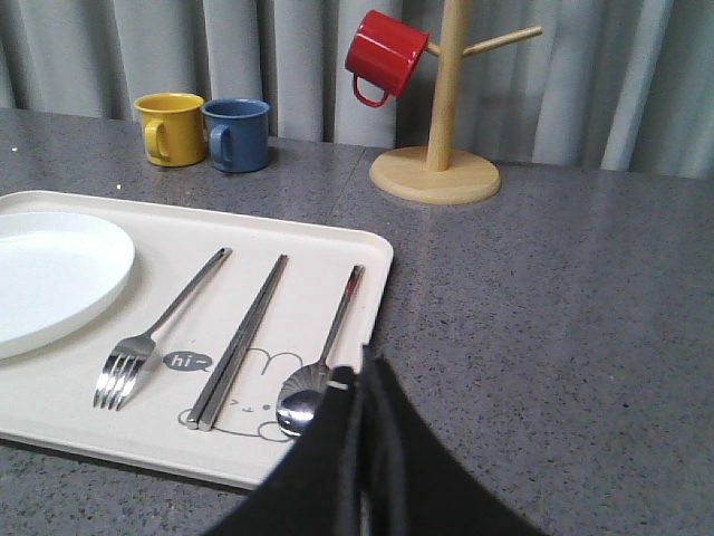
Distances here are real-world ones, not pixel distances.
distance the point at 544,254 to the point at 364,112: 326 mm.
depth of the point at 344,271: 449 mm.
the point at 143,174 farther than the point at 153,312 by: 207 mm.
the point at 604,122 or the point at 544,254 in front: The point at 544,254.
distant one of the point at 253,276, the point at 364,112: The point at 364,112.
